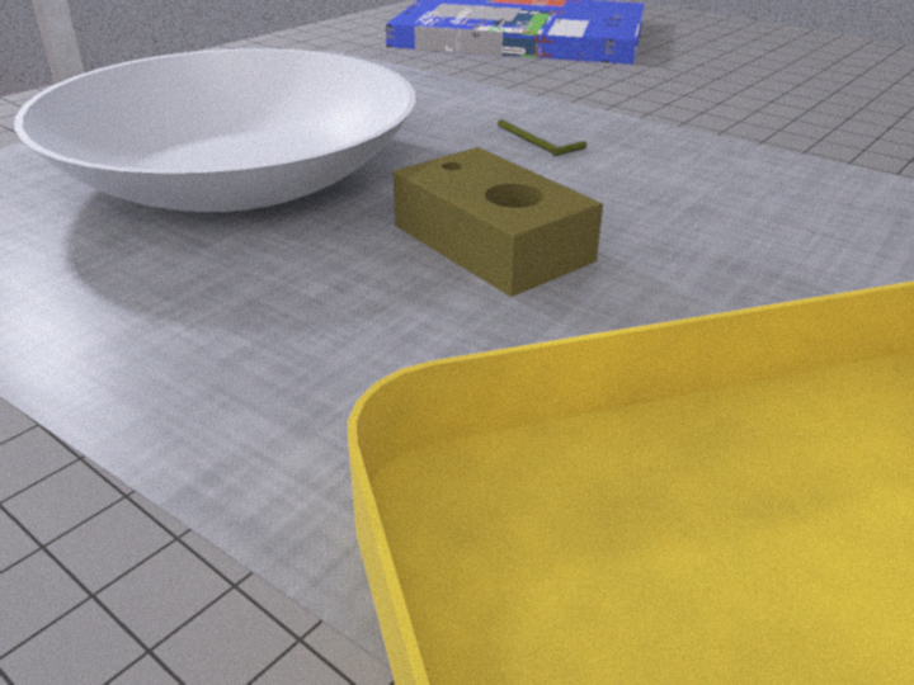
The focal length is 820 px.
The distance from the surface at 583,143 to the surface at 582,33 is 0.18 m.
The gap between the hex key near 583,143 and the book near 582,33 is 0.14 m.
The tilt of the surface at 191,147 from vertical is 89 degrees.
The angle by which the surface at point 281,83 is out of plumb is 43 degrees.
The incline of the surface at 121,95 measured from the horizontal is 49 degrees.
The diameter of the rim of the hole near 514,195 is 0.02 m.
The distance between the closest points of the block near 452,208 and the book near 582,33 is 0.24 m.
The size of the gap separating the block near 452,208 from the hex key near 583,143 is 0.07 m.
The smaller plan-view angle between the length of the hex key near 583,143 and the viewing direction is 33 degrees.
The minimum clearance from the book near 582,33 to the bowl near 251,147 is 0.16 m.
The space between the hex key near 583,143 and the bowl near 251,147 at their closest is 0.07 m.
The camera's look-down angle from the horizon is 34 degrees.
